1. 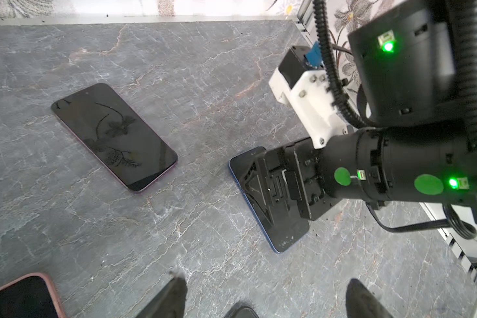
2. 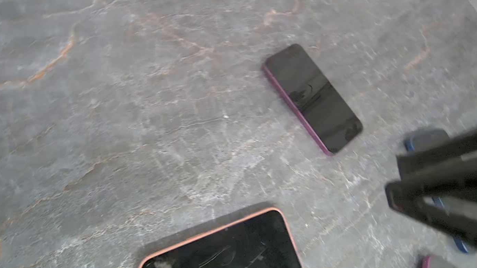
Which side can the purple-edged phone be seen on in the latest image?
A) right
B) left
A) right
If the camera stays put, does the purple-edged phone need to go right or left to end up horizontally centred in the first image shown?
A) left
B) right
B) right
